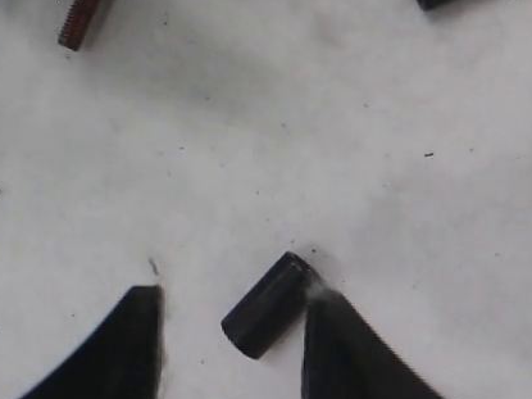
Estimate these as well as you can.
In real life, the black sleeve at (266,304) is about 0.04 metres long.
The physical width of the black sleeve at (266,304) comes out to 0.02 metres.
